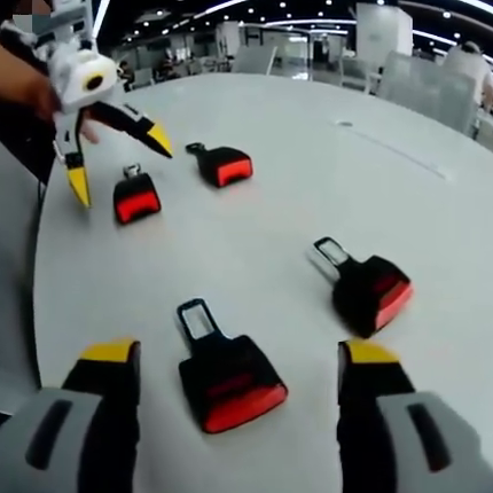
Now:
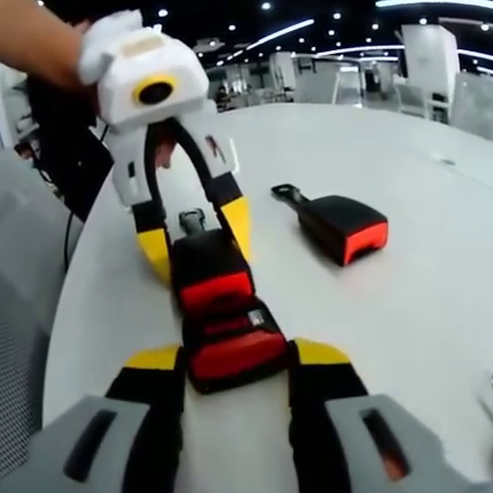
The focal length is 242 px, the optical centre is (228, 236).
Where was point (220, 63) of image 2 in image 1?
[165, 32]
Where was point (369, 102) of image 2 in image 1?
[315, 72]
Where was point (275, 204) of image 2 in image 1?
[186, 156]
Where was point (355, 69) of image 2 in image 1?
[305, 39]
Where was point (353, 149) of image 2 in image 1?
[263, 115]
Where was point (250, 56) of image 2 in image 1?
[196, 25]
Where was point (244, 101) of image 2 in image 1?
[186, 69]
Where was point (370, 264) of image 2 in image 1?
[240, 187]
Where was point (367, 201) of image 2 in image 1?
[254, 151]
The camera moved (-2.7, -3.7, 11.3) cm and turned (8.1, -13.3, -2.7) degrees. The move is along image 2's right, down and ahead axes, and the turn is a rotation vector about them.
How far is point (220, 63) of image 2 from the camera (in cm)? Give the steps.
Same point in image 1: (165, 32)
Lens distortion: too large to triangulate
Estimated depth ≈ 523.7 cm
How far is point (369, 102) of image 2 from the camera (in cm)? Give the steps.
Same point in image 1: (315, 72)
Lens distortion: too large to triangulate
Estimated depth ≈ 412.8 cm
